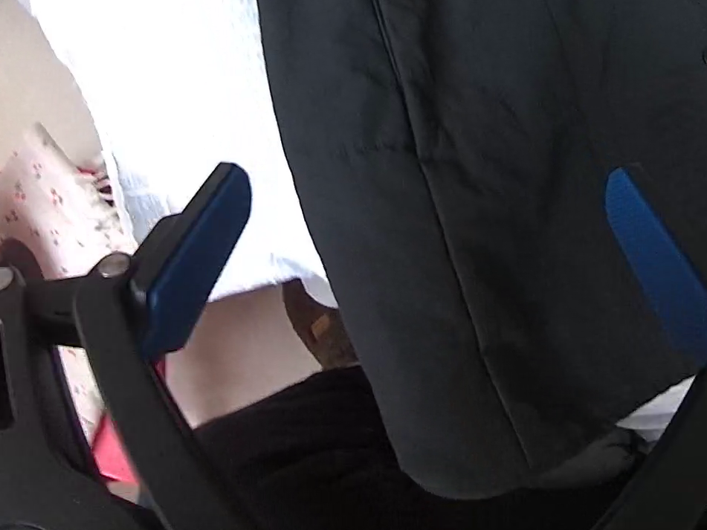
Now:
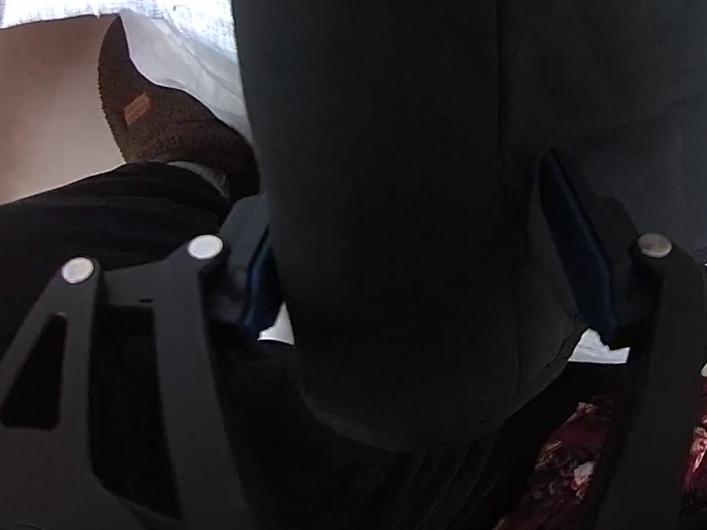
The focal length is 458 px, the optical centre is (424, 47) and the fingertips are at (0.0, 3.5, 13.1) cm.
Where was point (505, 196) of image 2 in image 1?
[481, 368]
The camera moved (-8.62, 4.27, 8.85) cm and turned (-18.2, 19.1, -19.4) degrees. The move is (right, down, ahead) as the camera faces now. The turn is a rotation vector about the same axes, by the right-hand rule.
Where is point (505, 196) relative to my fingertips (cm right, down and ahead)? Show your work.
In image 1: (481, 368)
Lens distortion: noticeable, but triangulation still works here
Corrected for the turn = (481, 368) rotated by (18.2, -19.1, 19.4) degrees = (254, 172)
Parallax in x = 254 − 505 = -251 px
Pixels from centre = 254 − 424 = -170 px
Depth = (focal length × move right − pixels from centre × move ahead) / parallax = (458 × (-8.62) − (-170) × 8.85) / (-251) = (-3947.96 − (-1504.5)) / (-251) = -2443.46 / (-251) = 9.7 cm
Right of the camera ≈ 1.8 cm
Down from the camera ≈ 3.4 cm
From the fingertips = (right, down, depth) − fingertips = (1.8, 3.4, 9.7) − (0.0, 3.5, 13.1) = (1.8, -0.1, -3.4) cm
Would the fingertips close on that exact spot? maybe
